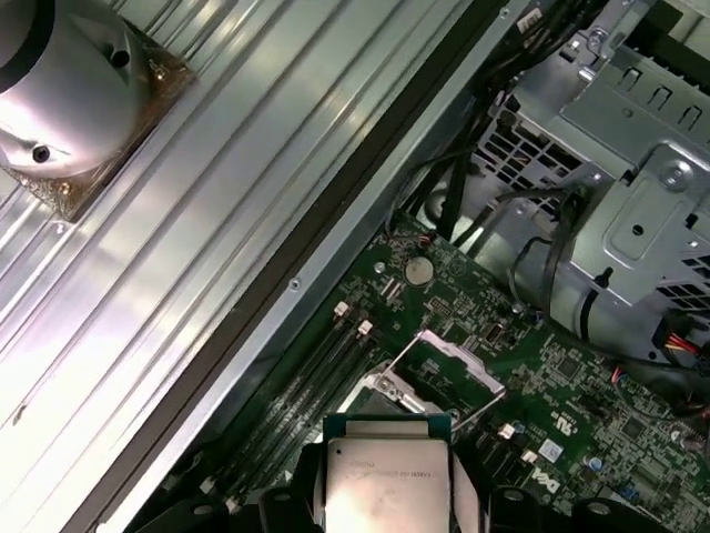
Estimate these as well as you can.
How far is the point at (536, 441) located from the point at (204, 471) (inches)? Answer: 9.0
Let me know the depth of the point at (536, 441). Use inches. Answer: 11.8
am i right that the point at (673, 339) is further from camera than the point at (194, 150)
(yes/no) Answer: no
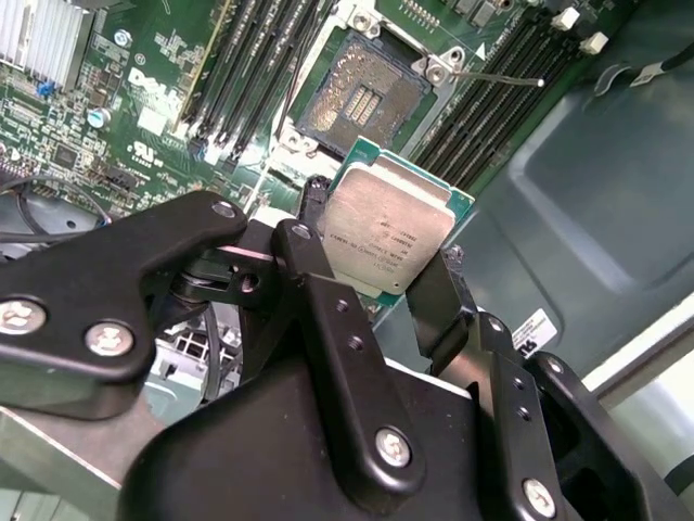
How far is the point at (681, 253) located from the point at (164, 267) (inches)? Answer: 6.3
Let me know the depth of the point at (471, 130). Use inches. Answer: 9.5
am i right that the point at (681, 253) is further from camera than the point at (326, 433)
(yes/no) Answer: yes
